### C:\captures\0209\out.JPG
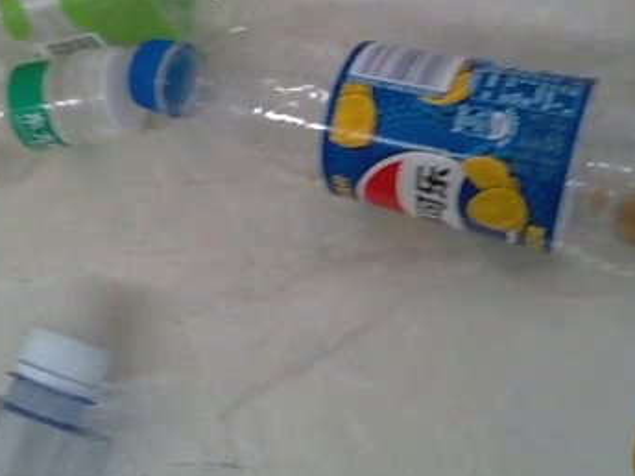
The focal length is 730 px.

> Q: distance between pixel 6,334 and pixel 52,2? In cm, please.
14.5 cm.
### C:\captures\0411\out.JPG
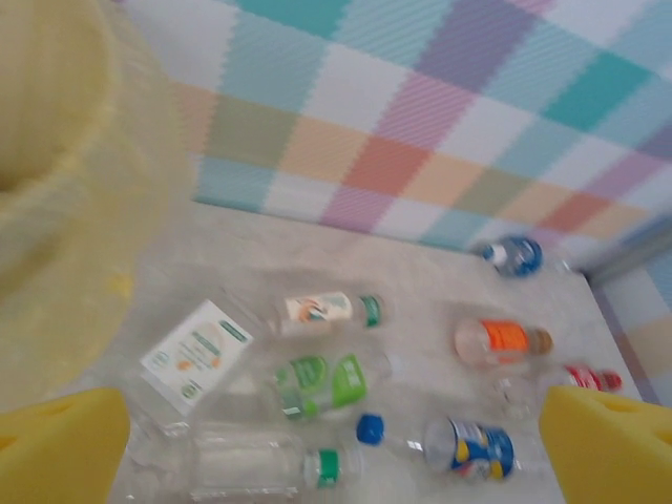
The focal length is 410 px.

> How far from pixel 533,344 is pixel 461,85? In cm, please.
38.1 cm.
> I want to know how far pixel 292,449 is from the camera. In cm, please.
37.6 cm.
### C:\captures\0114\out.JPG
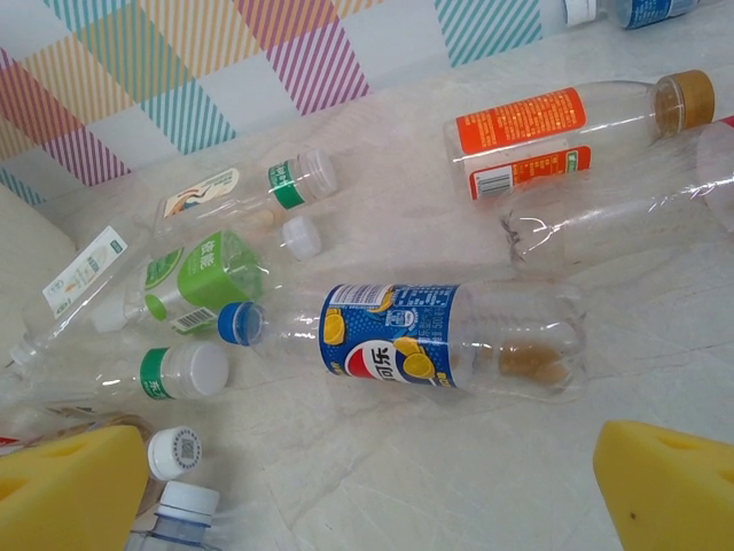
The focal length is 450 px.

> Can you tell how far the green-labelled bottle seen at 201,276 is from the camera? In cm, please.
33.6 cm.
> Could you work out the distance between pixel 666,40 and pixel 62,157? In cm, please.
68.8 cm.
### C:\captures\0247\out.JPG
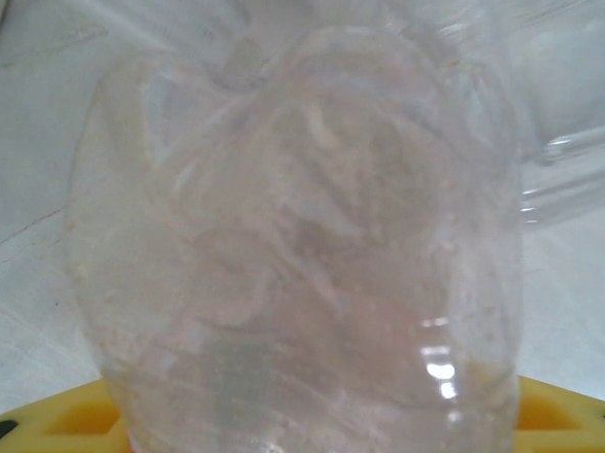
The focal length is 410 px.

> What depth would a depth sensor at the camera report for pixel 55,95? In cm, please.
12.6 cm.
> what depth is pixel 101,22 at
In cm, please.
12.3 cm.
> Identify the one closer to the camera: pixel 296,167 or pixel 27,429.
Pixel 27,429.
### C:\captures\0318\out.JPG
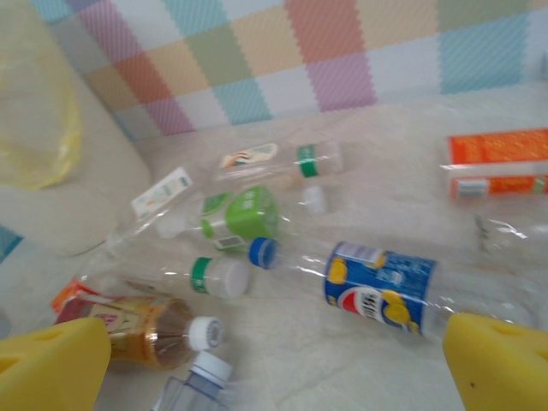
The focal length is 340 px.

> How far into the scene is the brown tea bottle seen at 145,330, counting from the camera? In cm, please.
29.7 cm.
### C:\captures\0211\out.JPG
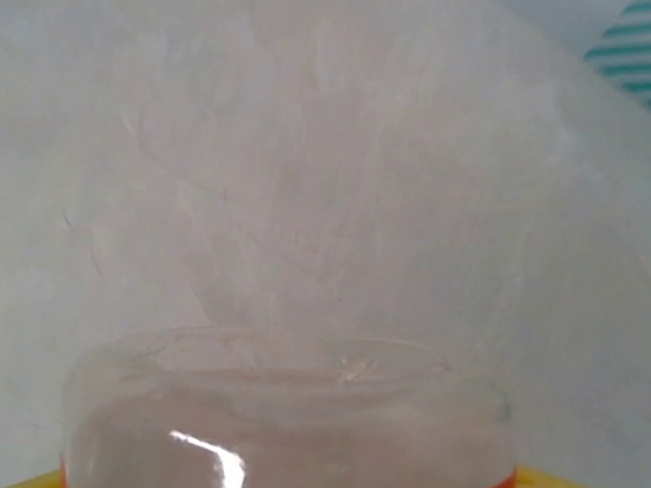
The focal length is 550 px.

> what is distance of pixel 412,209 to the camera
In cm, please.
21.4 cm.
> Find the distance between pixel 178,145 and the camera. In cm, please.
21.2 cm.
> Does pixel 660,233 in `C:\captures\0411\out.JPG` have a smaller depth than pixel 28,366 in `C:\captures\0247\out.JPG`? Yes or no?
No.
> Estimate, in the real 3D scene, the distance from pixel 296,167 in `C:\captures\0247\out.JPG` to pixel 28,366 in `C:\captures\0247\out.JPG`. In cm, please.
11.0 cm.
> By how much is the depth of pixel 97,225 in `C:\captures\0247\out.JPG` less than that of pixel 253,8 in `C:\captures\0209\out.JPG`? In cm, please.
20.3 cm.
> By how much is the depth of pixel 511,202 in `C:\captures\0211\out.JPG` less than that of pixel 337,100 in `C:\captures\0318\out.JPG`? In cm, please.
29.6 cm.
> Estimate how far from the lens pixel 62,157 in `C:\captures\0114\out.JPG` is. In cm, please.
59.8 cm.
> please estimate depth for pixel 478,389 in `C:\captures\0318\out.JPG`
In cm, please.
7.8 cm.
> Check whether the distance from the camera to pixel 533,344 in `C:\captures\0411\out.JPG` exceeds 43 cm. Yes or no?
Yes.
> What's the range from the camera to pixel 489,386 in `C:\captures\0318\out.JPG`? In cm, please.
7.4 cm.
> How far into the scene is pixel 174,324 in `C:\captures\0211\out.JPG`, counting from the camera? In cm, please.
18.7 cm.
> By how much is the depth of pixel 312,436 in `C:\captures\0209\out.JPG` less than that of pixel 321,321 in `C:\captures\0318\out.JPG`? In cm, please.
4.4 cm.
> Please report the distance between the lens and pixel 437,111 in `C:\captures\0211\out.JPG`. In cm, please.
23.0 cm.
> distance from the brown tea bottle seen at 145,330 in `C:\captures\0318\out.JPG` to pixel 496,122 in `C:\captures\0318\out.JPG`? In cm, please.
42.8 cm.
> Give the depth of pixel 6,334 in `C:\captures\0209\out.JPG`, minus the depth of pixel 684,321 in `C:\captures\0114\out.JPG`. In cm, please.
6.9 cm.
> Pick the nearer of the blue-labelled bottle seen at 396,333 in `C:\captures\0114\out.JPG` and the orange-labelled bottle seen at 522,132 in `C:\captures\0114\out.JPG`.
The blue-labelled bottle.
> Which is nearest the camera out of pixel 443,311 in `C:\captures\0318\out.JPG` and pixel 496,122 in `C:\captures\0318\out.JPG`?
Pixel 443,311 in `C:\captures\0318\out.JPG`.
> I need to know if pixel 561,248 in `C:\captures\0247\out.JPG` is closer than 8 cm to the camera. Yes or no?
No.
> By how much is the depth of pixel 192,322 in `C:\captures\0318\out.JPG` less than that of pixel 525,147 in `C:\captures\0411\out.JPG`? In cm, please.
21.6 cm.
